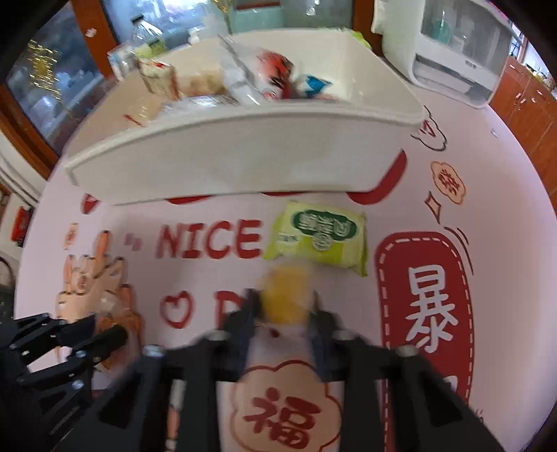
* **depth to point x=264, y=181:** 0.156 m.
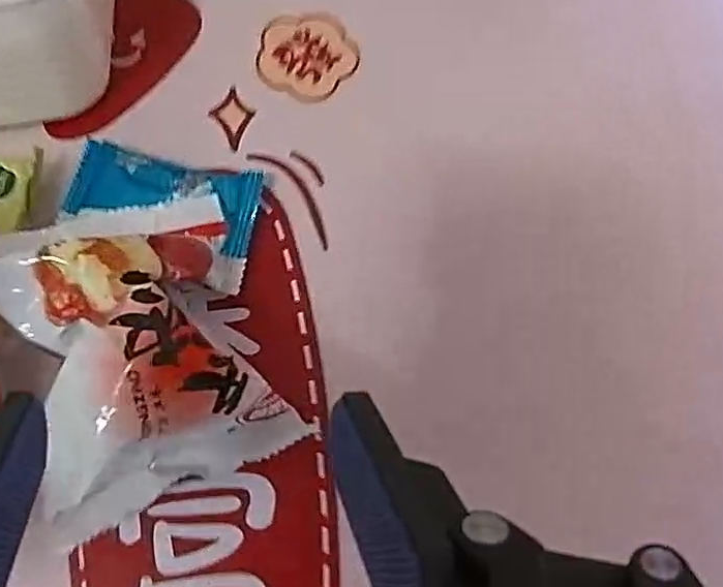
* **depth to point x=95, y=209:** 0.220 m.
